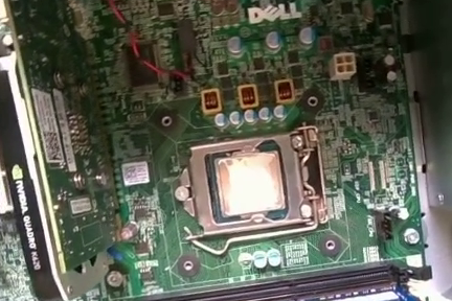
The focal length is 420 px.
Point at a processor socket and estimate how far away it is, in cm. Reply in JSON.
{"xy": [255, 188], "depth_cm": 21.0}
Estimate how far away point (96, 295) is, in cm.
21.6
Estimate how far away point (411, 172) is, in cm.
21.6
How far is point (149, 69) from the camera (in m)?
0.207
